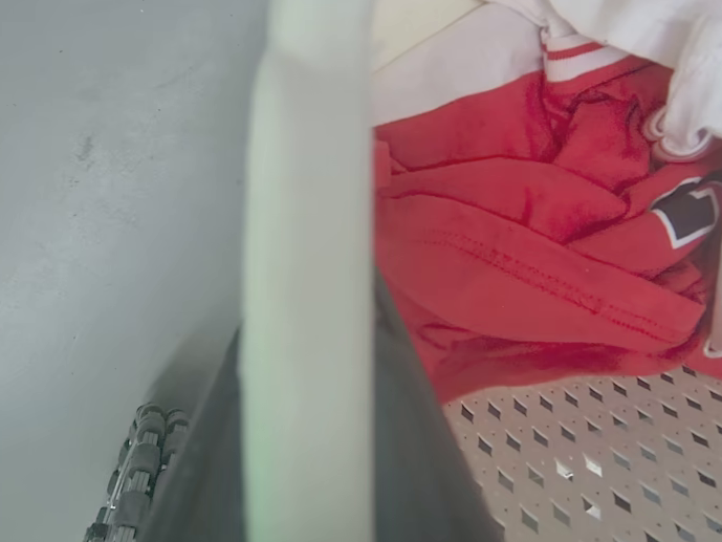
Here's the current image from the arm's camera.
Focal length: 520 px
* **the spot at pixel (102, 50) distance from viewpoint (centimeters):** 38
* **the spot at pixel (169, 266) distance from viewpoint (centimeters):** 44
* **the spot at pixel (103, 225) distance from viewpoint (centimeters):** 42
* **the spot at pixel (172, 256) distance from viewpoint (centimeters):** 44
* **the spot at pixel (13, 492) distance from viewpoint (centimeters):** 46
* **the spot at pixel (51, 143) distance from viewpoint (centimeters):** 39
